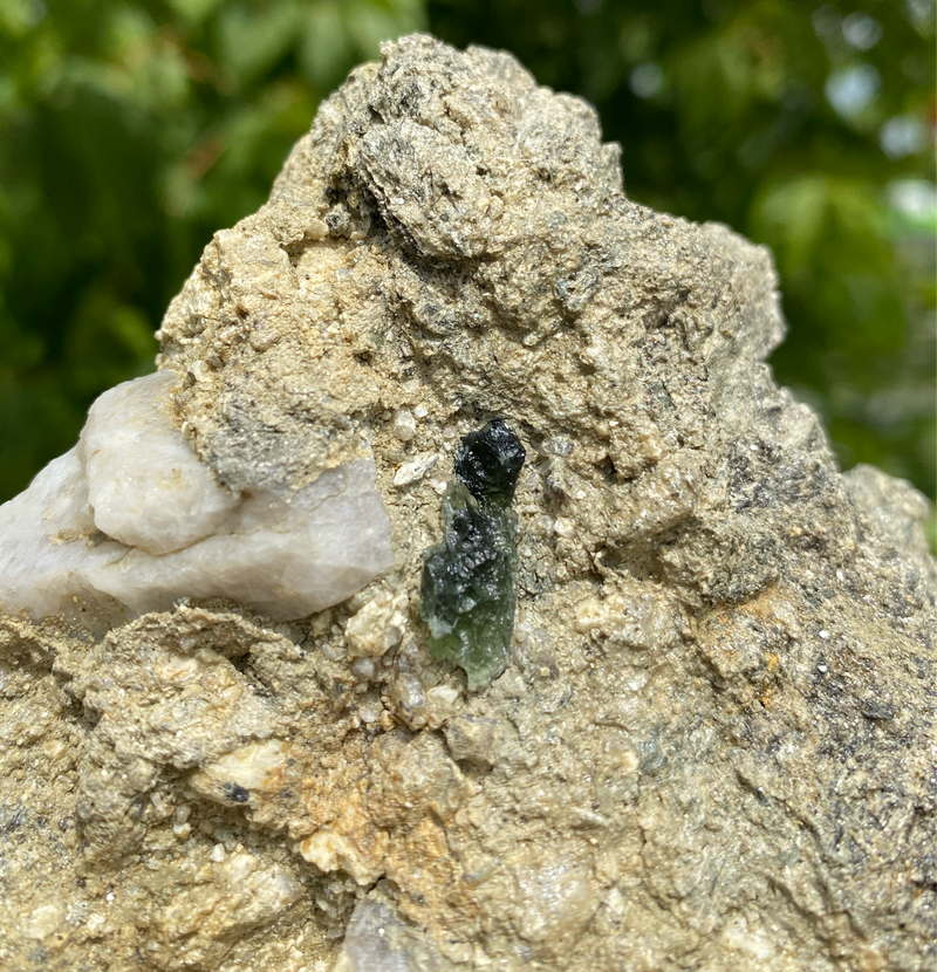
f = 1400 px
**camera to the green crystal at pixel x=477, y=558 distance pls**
roughly 0.119 m

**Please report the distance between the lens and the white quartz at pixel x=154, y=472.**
roughly 0.120 m

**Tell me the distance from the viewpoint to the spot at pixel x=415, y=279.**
roughly 0.126 m

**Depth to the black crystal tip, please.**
roughly 0.123 m

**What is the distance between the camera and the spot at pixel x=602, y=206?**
roughly 0.129 m

